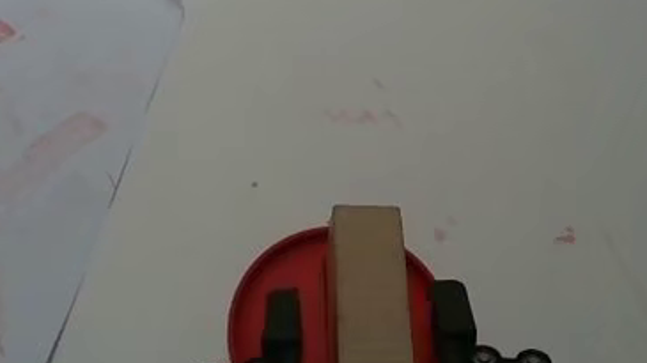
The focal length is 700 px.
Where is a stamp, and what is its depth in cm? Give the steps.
Location: (367, 303)
Edges: (336, 308), (408, 307)
Apparent size = sqrt((408 - 336)**2 + (308 - 307)**2) = 72 px
Real size ~ 1.7 cm
Depth = focal length * real size / apparent size = 700 * 1.7 / 72 = 16.5 cm
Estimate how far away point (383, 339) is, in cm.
16.1
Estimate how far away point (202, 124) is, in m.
0.25
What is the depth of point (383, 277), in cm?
17.0
